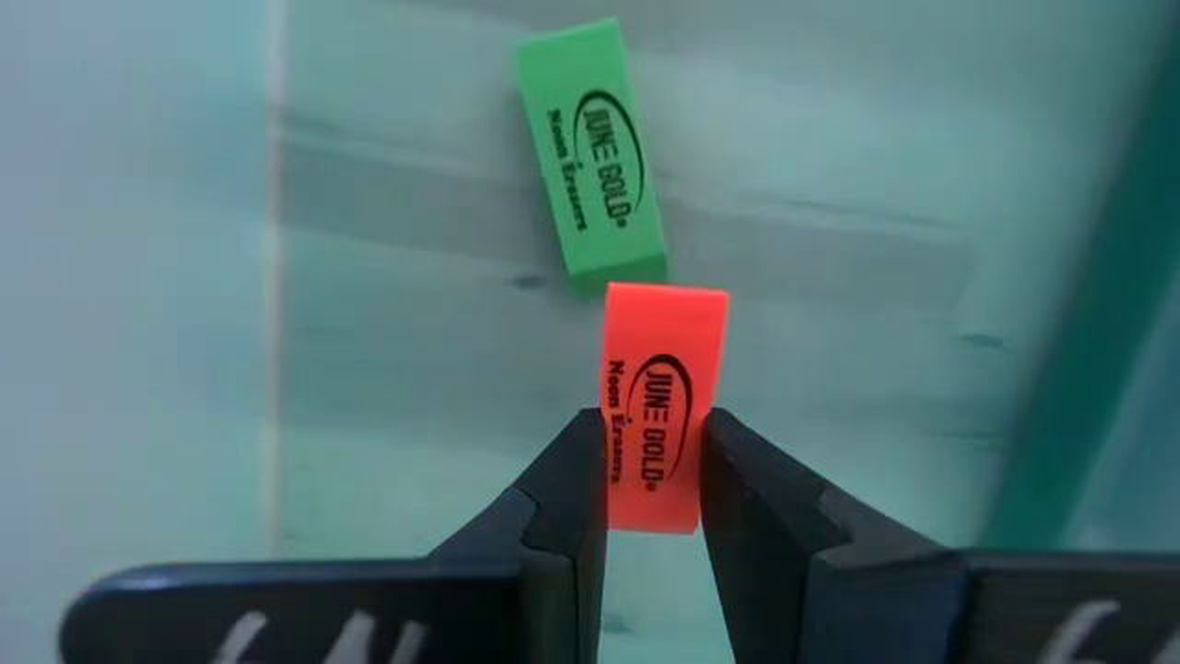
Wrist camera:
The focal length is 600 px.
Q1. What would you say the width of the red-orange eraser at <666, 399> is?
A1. About 1.8 cm.

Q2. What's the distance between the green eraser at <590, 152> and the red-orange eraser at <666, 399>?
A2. About 4.8 cm.

